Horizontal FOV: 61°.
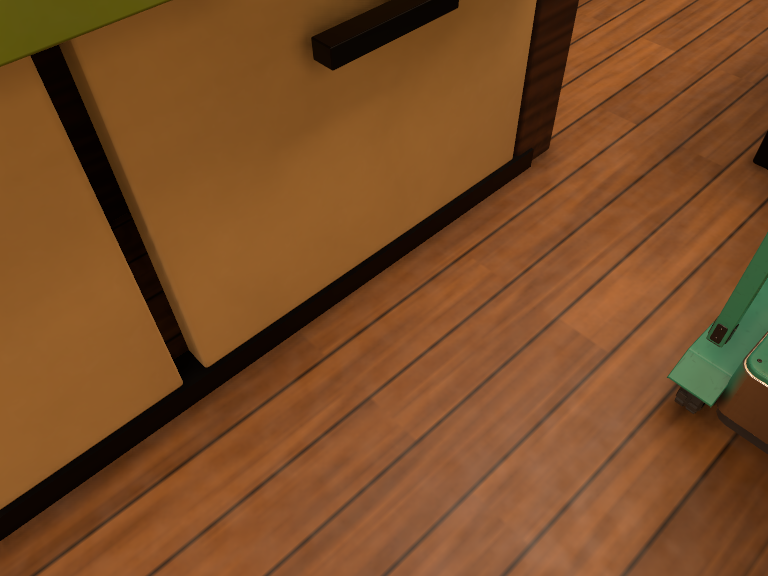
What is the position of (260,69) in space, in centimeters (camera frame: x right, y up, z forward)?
(-19.2, 33.9, 102.0)

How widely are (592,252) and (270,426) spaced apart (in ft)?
2.874

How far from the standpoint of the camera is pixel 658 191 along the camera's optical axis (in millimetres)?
1755

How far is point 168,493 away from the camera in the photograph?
1.235 meters

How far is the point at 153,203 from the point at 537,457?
2.734 feet

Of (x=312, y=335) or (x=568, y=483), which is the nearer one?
(x=568, y=483)

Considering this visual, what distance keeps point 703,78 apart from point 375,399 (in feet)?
5.129

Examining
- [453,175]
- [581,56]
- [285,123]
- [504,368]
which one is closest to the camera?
[285,123]

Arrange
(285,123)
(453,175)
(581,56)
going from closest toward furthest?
(285,123) < (453,175) < (581,56)

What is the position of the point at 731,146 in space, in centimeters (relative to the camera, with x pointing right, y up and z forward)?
(99.0, 40.3, 187.2)

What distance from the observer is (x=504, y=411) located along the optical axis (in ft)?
4.368

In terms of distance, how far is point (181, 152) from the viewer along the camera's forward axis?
1003mm

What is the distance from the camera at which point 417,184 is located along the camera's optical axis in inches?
59.24

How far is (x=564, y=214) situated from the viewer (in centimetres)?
170.5

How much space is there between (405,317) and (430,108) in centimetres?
46.1

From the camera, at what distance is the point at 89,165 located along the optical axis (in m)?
1.599

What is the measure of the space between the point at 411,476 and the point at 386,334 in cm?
33.9

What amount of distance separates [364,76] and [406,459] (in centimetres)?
72.2

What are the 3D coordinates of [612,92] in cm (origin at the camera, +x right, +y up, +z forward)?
(71.7, 61.4, 206.3)

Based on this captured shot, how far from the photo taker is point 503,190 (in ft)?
5.816

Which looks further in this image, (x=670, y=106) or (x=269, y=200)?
(x=670, y=106)

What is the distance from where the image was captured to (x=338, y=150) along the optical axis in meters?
1.251

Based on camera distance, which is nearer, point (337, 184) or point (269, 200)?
point (269, 200)
